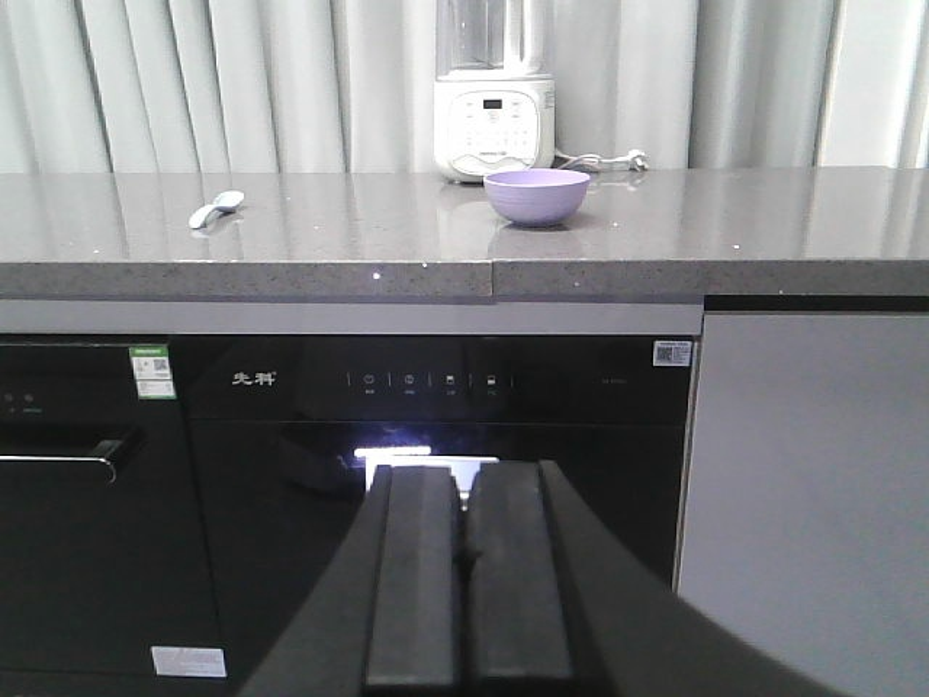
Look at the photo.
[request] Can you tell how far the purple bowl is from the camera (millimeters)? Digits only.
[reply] 850
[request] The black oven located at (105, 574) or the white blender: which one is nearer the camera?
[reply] black oven
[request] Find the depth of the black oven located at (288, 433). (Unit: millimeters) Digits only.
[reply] 862
